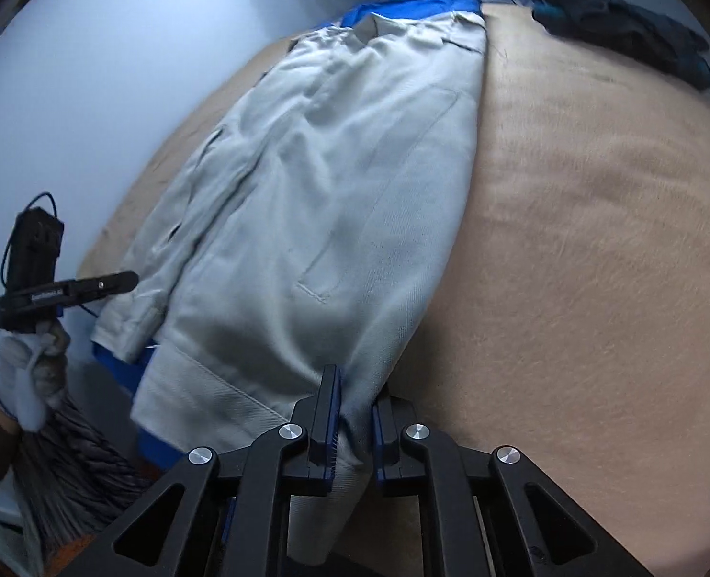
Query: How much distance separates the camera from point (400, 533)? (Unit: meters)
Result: 0.09
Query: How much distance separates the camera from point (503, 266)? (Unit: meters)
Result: 0.12
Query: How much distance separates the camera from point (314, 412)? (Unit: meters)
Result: 0.09
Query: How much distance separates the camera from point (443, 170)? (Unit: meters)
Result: 0.13
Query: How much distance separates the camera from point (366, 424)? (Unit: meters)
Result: 0.09
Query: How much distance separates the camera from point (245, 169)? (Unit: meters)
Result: 0.20
